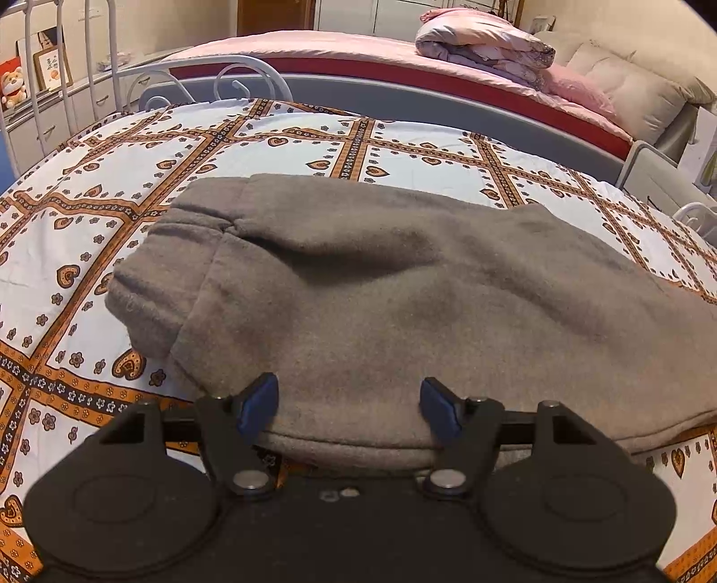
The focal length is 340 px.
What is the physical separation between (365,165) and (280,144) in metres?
0.122

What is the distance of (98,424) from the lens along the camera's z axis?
0.470 feet

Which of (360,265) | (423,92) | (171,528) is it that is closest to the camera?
(171,528)

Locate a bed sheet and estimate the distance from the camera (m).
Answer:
(134, 179), 0.317 m

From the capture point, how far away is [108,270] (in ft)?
0.747

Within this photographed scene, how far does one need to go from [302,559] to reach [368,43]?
1616mm

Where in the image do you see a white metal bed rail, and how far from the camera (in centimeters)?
(234, 60), 47.8 centimeters

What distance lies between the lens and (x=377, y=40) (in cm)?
132.6

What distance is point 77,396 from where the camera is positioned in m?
0.152

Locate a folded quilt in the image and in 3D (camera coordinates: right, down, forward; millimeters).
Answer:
[484,45], at (496, -967, 897)

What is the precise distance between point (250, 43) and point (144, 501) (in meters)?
1.463

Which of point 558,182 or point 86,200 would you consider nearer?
point 86,200

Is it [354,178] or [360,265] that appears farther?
[354,178]

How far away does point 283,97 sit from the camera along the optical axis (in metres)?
0.536

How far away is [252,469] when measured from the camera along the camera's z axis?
0.202 feet

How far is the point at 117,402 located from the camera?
0.154 m

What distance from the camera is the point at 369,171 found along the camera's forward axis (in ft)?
1.148

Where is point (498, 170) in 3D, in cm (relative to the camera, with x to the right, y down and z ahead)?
(21.0, -19.2, 42.1)

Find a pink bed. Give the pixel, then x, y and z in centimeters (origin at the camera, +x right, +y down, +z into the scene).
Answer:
[358,48], at (2.4, -94.3, 96.6)

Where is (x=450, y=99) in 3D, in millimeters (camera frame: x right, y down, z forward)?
(318, -665, 904)

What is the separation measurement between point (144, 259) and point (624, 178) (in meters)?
1.528
